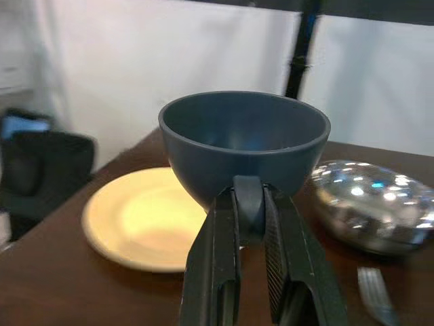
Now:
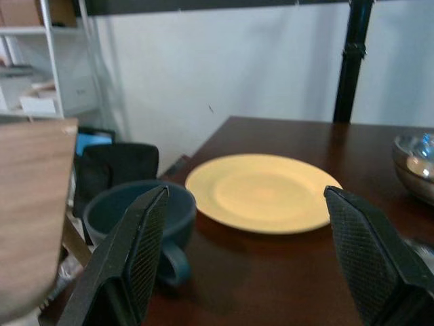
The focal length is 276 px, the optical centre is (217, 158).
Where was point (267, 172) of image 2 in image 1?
hidden
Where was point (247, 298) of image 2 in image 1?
out of view
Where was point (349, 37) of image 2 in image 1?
[297, 47]
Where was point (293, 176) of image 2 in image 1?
hidden
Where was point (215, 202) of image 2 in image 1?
[120, 226]
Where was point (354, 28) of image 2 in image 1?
[301, 40]
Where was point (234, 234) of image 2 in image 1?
[128, 270]
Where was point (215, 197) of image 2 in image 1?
[122, 221]
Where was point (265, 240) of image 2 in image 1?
[160, 279]
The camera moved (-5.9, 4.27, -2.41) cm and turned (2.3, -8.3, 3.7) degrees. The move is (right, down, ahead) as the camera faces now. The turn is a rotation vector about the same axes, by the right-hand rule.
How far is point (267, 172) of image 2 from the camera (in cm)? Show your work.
Match in image 1: hidden, so can't triangulate
Depth by eye ~ 44.0 cm
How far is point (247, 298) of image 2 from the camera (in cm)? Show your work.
Match in image 1: out of view, so can't triangulate
Depth by eye ~ 22.3 cm
